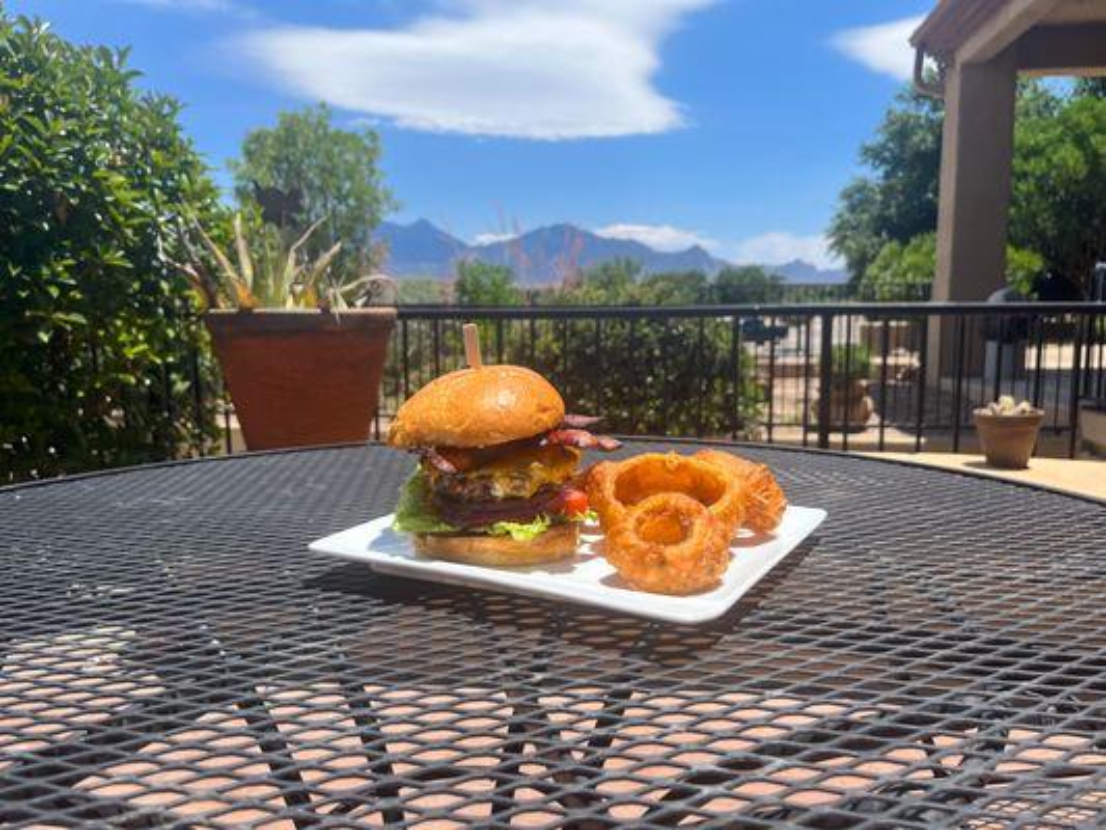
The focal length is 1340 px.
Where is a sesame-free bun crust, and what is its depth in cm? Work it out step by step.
Pixel: (478, 409)
Opposite edges: (393, 422), (559, 397)
Size in pixels = sqrt((559 - 393)^2 + (422 - 397)^2) = 168 px
True size ≈ 10.5 cm
Distance from the camera = focal length * true size / size in pixels = 1340 * 10.5 / 168 = 83.8 cm
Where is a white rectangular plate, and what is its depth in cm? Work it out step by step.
Pixel: (579, 569)
Opposite edges: (310, 544), (812, 532)
Size in pixels = sqrt((812 - 310)^2 + (544 - 532)^2) = 502 px
True size ≈ 29.6 cm
Distance from the camera = focal length * true size / size in pixels = 1340 * 29.6 / 502 = 79.0 cm
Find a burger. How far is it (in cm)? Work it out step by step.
Pixel: (492, 467)
Opposite edges: (455, 372), (532, 563)
Size in pixels = sqrt((532 - 455)^2 + (563 - 372)^2) = 206 px
True size ≈ 12.8 cm
Distance from the camera = focal length * true size / size in pixels = 1340 * 12.8 / 206 = 83.3 cm
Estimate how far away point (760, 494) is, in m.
0.857
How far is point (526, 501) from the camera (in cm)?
83.1
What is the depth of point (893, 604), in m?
0.751
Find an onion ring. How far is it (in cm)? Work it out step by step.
Pixel: (665, 480)
Opposite edges: (588, 482), (743, 490)
Size in pixels = sqrt((743 - 588)^2 + (490 - 482)^2) = 155 px
True size ≈ 9.7 cm
Distance from the camera = focal length * true size / size in pixels = 1340 * 9.7 / 155 = 83.9 cm
